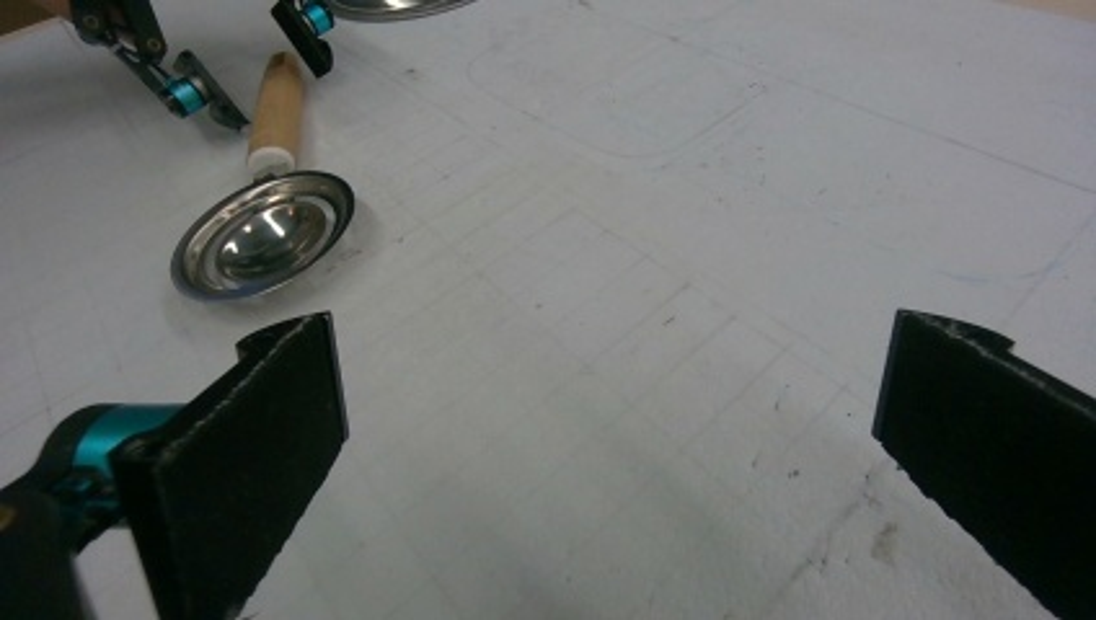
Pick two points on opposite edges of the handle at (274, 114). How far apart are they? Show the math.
Real span: about 2.0 cm
Endpoints: (257, 113), (300, 117)
Span in pixels = sqrt((300 - 257)^2 + (117 - 113)^2) = 43 px
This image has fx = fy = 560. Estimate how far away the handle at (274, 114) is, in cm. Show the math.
Distance = focal length * real span / span in pixels = 560 * 2.0 / 43 = 26.0 cm
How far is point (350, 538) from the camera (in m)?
0.151
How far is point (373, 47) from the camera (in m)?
0.340
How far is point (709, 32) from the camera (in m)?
0.305
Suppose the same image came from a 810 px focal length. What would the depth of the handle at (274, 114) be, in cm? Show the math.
Distance = focal length * real span / span in pixels = 810 * 2.0 / 43 = 37.7 cm
